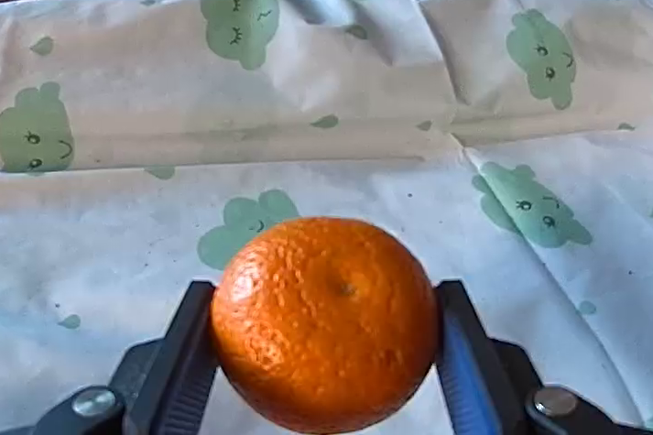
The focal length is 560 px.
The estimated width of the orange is 4 cm.
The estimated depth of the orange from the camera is 10 cm.
